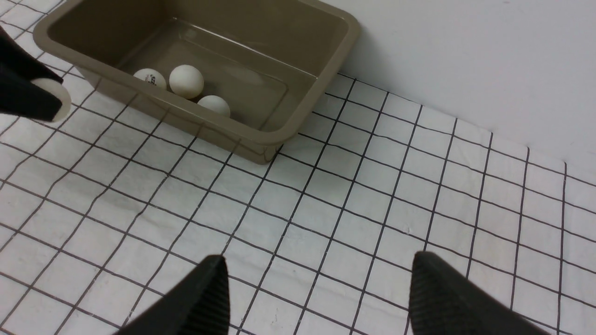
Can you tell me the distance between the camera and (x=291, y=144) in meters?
0.510

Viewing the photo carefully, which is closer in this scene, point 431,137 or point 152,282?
point 152,282

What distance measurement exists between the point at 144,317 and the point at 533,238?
1.590 ft

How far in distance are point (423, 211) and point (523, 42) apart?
20.9cm

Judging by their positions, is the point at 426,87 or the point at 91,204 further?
the point at 426,87

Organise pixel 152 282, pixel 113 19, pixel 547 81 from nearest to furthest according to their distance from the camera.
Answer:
pixel 152 282 → pixel 547 81 → pixel 113 19

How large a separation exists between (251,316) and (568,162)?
1.430ft

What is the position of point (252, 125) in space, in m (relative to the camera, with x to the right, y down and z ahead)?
(-0.067, -0.060, 0.516)

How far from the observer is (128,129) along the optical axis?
19.51 inches

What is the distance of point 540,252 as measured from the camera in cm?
46.5

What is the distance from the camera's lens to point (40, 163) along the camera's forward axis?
1.502 feet

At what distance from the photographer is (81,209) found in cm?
43.4

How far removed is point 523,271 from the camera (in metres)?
0.450

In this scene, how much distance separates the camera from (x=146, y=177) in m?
0.462

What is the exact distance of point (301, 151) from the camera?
50.5 cm

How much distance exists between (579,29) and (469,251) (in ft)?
0.809

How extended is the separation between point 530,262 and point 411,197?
0.141 meters

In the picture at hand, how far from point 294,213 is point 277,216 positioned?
0.019 metres

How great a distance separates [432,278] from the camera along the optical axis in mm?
99

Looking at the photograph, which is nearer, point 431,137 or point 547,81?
point 547,81

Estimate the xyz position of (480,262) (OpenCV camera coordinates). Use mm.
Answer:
(184, 93, 450)

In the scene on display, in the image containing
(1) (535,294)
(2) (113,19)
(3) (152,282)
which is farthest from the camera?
(2) (113,19)

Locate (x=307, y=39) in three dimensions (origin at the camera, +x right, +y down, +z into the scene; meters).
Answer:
(0.001, -0.175, 0.543)
